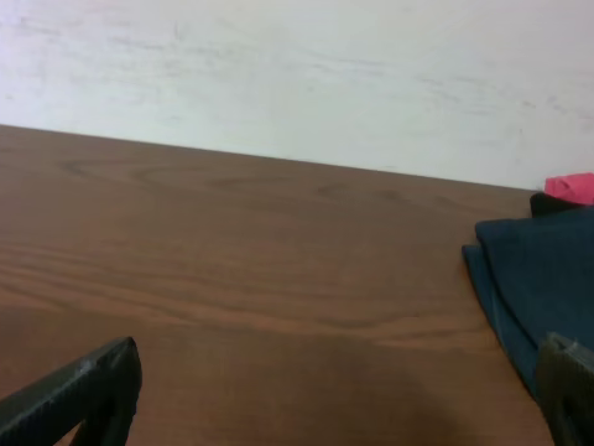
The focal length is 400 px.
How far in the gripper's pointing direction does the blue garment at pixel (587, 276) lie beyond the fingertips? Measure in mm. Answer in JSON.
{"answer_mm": 244}

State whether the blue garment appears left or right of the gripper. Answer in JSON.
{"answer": "right"}

